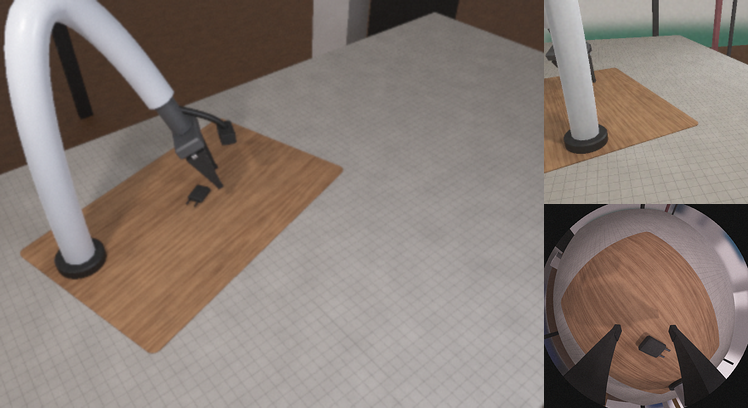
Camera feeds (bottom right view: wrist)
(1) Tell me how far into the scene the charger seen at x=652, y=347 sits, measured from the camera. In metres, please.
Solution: Its depth is about 0.102 metres.
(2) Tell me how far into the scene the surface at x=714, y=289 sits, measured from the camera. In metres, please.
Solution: Its depth is about 0.145 metres.
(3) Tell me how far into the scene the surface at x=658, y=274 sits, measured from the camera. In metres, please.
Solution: Its depth is about 0.122 metres.
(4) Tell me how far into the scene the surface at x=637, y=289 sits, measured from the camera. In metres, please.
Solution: Its depth is about 0.117 metres.
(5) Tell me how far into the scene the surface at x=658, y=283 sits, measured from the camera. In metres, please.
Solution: Its depth is about 0.121 metres.
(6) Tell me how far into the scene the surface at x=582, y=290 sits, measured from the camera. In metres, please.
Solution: Its depth is about 0.104 metres.
